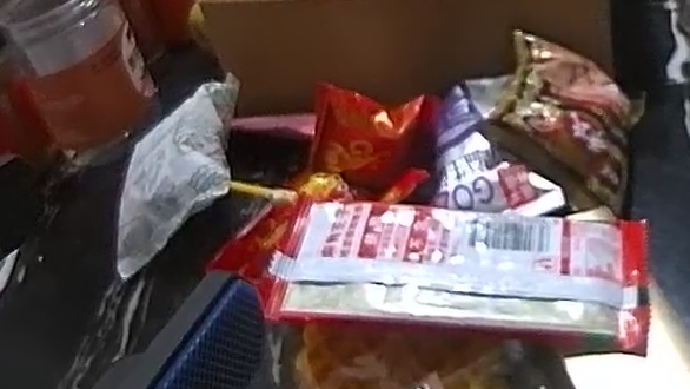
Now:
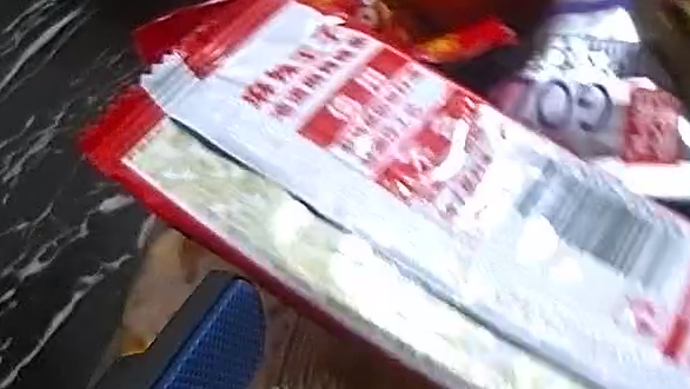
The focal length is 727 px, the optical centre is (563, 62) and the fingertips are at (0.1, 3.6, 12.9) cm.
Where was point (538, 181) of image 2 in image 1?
[473, 230]
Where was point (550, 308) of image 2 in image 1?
[505, 277]
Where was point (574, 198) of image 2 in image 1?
[492, 230]
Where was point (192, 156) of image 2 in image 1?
[313, 292]
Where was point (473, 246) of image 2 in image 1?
[459, 267]
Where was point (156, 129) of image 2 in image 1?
[288, 289]
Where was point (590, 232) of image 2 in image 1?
[506, 240]
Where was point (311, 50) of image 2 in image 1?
[338, 222]
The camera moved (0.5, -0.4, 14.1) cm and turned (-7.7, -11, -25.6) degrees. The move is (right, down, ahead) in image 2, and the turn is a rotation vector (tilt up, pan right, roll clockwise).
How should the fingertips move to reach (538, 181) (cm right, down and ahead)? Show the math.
Match in image 1: (473, 230)
Lens distortion: small
With the camera's turn undone = (473, 230) rotated by (7.7, 11, 25.6) degrees = (569, 108)
Shift in y = 108 - 181 = -73 px
Pixels from centre = 108 - 62 = 46 px
Depth = (focal length · move down - pixels from centre · move ahead) / shift = (727 · (-0.4) - 46 · 14.1) / (-73) = (-290.8 - 648.6) / (-73) = -939.4 / (-73) = 12.9 cm
Right of the camera = (x - centre x) · depth / focal length = (538 - 563) · 12.9 / 727 = -0.4 cm
Down from the camera = (y - centre y) · depth / focal length = (181 - 62) · 12.9 / 727 = 2.1 cm
Offset = (right, down, depth) - fingertips = (-0.4, 2.1, 12.9) - (0.1, 3.6, 12.9) = (-0.5, -1.5, 0.0) cm
Between the fingers? maybe
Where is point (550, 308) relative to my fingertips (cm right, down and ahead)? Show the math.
Match in image 1: (505, 277)
Lens distortion: small
With the camera's turn undone = (505, 277) rotated by (7.7, 11, 25.6) degrees = (577, 162)
Shift in y = 162 - 308 = -146 px
Pixels from centre = 162 - 62 = 100 px
Depth = (focal length · move down - pixels from centre · move ahead) / shift = (727 · (-0.4) - 100 · 14.1) / (-146) = (-290.8 - 1410) / (-146) = -1700.8 / (-146) = 11.6 cm
Right of the camera ≈ -0.2 cm
Down from the camera ≈ 4.1 cm
Offset = (right, down, depth) - fingertips = (-0.2, 4.1, 11.6) - (0.1, 3.6, 12.9) = (-0.3, 0.5, -1.3) cm
Between the fingers? yes
